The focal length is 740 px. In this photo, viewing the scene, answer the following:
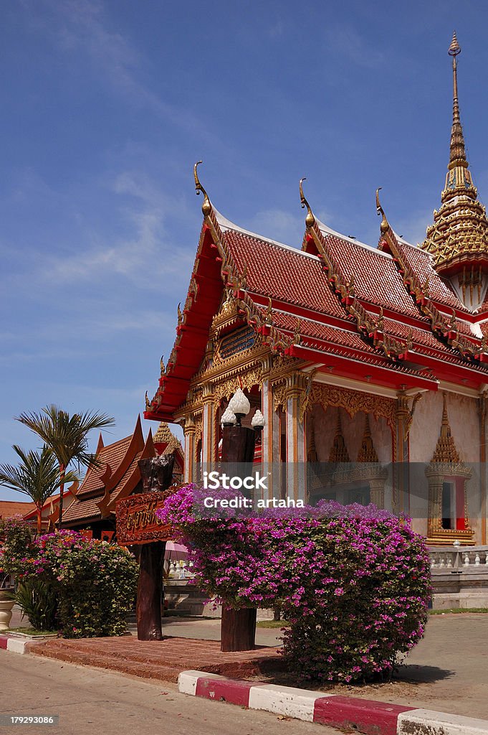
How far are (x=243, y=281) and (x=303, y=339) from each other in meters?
2.04

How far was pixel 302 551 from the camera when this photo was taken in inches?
249

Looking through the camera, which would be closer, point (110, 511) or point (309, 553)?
point (309, 553)

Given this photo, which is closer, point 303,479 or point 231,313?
point 303,479

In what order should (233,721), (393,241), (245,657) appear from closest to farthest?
(233,721) < (245,657) < (393,241)

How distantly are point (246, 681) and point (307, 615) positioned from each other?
92cm

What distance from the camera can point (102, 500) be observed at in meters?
24.0

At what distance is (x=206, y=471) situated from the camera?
16.7 meters

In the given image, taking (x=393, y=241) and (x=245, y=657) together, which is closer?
(x=245, y=657)

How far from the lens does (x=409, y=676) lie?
22.2 ft

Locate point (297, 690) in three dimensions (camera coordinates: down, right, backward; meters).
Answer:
(2.60, 0.43, -5.99)

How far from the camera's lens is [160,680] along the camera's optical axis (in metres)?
7.34

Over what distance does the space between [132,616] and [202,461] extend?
3917mm

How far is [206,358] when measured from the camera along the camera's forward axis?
18516 millimetres

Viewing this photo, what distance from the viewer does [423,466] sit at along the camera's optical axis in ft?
54.4

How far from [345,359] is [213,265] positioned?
15.4ft

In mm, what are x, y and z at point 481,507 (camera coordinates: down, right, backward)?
(3248, 5527, -17297)

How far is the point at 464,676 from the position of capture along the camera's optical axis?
22.0 ft

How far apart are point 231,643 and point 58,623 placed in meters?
5.26

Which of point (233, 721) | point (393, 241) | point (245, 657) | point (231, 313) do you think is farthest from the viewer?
point (393, 241)

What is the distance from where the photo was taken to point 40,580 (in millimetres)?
11727

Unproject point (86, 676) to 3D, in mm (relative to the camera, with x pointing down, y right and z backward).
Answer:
(3289, -1681, -7914)

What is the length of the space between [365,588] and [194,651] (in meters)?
3.01
